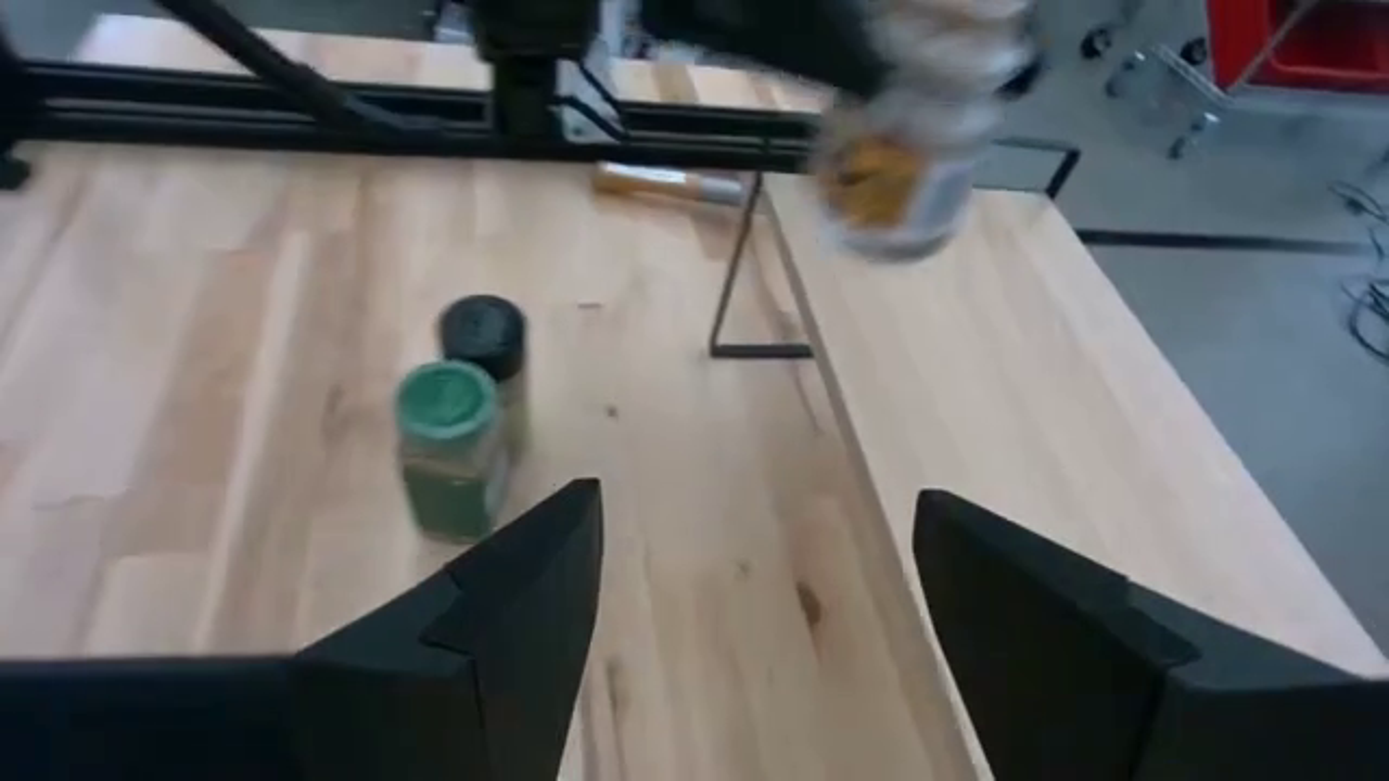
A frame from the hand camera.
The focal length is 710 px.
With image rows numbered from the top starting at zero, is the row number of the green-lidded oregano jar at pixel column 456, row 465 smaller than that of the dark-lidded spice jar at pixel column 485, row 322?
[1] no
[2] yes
1
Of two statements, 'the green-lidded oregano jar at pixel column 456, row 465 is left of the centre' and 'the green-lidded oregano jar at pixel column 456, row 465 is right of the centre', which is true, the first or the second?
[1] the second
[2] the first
2
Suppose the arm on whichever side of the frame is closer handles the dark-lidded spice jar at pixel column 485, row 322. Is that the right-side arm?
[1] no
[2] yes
1
